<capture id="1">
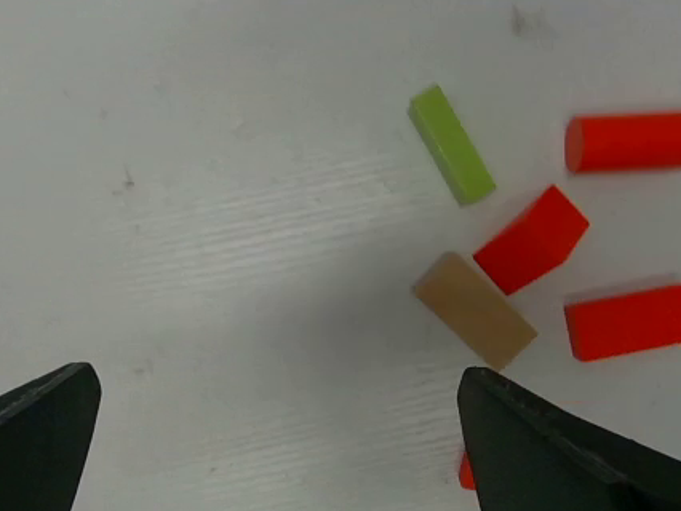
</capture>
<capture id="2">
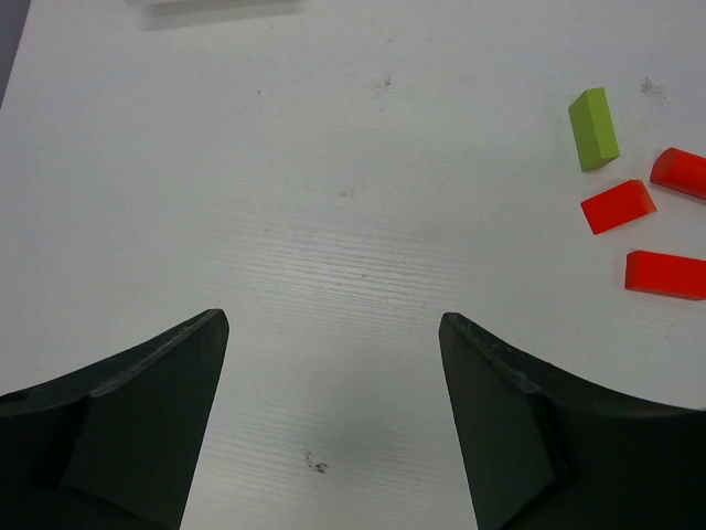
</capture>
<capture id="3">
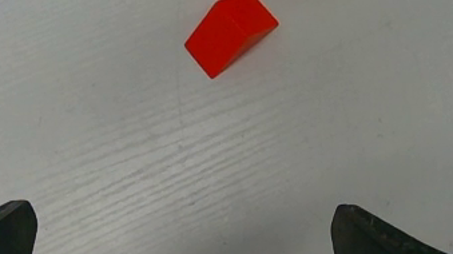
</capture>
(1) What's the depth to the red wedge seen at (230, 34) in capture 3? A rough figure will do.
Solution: 26 cm.
